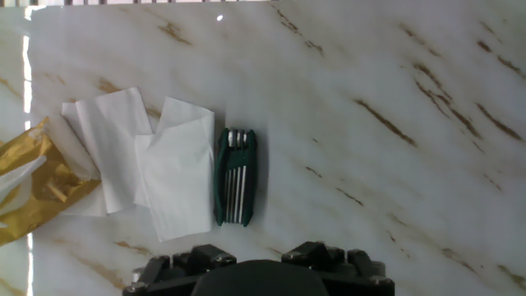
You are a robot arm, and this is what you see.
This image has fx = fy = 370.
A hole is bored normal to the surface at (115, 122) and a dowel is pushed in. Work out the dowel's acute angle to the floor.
78°.

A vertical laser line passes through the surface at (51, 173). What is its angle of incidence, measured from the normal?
36°.

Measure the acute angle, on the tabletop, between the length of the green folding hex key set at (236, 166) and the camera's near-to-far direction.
4°.

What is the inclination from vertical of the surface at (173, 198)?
90°.

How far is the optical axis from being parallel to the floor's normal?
3°.

